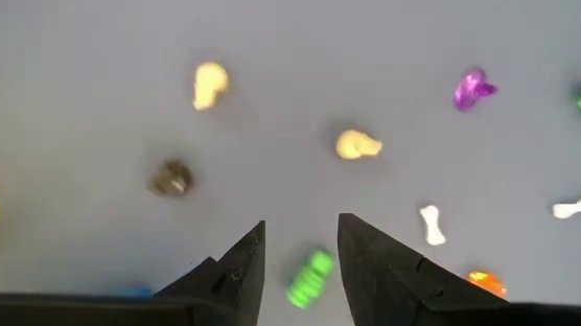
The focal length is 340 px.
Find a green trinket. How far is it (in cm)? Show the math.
Position in the image: (310, 278)
Opposite edges: (296, 306), (325, 249)
Size in the image = √((325 - 296)² + (306 - 249)²) = 64 px
Real size ≈ 3.8 cm
Distance = focal length × real size / size in the image = 340 × 3.8 / 64 = 20.2 cm
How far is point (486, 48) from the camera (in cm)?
19.1
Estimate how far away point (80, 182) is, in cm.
19.0
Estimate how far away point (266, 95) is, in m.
0.188
